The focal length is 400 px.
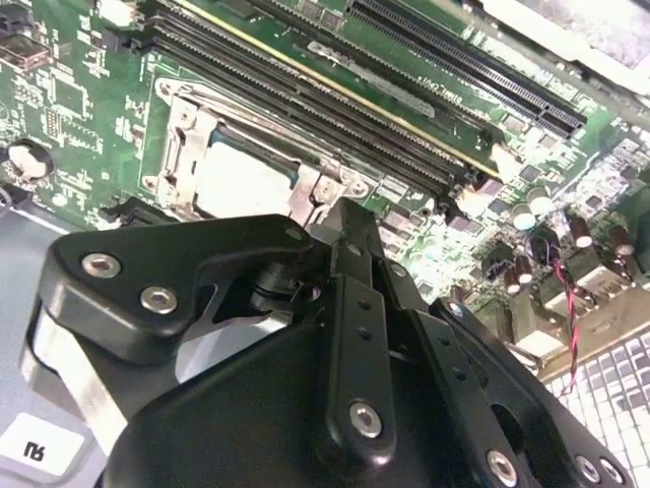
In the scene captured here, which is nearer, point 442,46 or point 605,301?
point 442,46

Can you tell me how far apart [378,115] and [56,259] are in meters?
0.126

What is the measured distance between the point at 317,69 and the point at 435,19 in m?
0.046

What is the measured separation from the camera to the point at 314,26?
0.472 ft

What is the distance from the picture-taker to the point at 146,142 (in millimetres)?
196

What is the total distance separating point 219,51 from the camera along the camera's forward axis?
0.510 feet

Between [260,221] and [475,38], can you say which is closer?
[260,221]

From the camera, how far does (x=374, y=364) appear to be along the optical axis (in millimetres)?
75

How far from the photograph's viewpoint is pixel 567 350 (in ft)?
0.589

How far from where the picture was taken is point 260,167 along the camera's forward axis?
0.180 meters

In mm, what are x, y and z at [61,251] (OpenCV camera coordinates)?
(-46, 2, 70)

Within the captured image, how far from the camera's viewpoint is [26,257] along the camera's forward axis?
227mm

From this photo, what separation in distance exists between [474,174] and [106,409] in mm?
137

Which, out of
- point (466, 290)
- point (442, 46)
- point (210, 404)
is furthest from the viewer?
point (466, 290)

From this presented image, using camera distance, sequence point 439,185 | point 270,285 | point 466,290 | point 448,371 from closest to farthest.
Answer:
point 448,371 < point 270,285 < point 439,185 < point 466,290

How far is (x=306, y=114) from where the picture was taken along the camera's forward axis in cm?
16.5

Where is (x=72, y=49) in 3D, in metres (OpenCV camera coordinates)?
(-0.109, -0.084, 0.173)

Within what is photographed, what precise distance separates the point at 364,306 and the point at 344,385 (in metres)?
0.028

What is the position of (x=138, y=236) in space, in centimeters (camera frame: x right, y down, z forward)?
(-3.8, -0.1, 8.2)

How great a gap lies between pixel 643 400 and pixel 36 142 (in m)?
0.297

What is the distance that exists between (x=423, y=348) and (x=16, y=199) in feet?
0.862

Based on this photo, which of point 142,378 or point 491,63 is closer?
point 142,378

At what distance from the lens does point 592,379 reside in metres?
0.163
